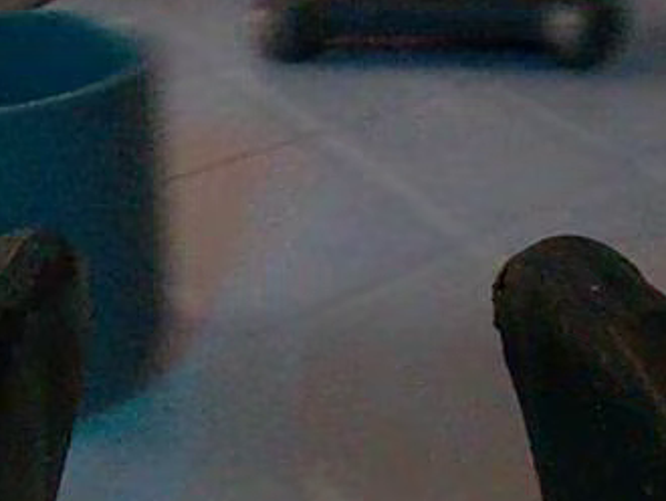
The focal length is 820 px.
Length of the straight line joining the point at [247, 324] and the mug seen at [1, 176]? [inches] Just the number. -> 4.1
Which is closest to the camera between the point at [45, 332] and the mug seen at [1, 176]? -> point at [45, 332]
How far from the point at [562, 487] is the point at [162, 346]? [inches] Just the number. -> 6.6
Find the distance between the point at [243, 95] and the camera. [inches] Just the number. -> 16.8
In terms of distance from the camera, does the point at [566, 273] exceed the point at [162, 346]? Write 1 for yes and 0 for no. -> 0
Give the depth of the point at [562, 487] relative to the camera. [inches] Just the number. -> 3.5
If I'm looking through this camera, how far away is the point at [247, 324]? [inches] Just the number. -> 9.8
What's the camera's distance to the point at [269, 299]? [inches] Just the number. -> 10.3
